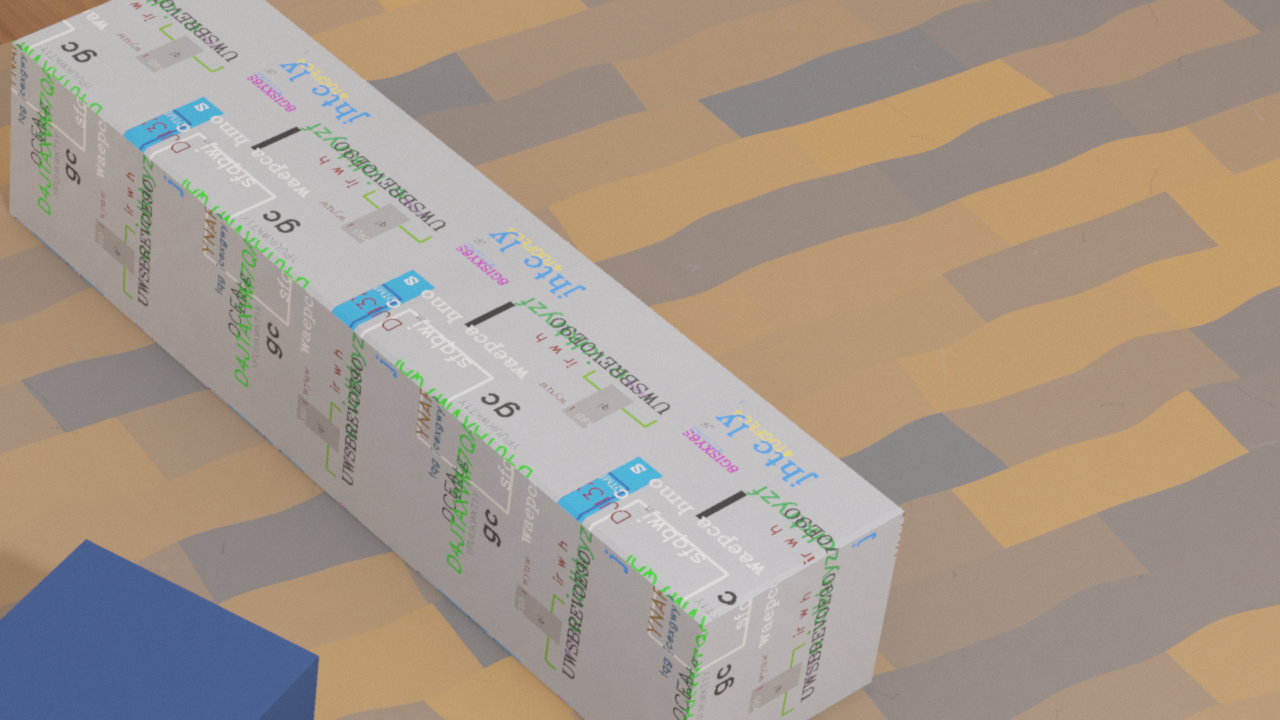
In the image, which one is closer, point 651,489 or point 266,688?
point 266,688

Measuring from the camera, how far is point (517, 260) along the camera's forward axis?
74.7cm

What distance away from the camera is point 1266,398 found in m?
0.803

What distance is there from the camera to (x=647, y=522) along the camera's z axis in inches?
27.61

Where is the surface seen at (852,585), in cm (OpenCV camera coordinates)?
(3.4, 3.6, 71.3)

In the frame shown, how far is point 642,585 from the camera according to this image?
694 mm

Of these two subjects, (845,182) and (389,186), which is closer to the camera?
(389,186)

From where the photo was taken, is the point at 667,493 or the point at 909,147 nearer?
the point at 667,493

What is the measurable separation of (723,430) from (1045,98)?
0.558ft

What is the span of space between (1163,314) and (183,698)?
236 mm

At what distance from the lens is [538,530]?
0.711 meters

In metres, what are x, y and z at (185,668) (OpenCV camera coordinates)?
(-0.068, 0.046, 0.663)

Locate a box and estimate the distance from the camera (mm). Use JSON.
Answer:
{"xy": [450, 367], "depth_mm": 724}

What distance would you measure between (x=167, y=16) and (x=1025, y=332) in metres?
0.165

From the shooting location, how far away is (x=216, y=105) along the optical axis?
770 millimetres

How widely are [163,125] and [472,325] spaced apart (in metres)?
0.071

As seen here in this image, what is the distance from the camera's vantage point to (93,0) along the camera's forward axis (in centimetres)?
181.1

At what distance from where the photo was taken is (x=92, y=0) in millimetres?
1811
